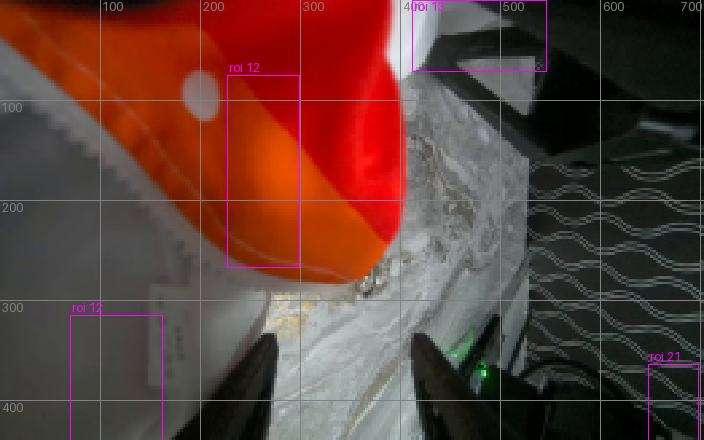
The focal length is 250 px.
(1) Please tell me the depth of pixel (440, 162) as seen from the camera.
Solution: about 0.210 m
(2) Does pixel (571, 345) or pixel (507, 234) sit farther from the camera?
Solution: pixel (571, 345)
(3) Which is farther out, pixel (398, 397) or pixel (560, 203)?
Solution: pixel (560, 203)
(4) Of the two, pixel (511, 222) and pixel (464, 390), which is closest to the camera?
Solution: pixel (464, 390)
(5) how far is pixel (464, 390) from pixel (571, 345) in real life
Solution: about 0.637 m
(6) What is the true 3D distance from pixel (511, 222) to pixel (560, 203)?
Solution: about 0.151 m
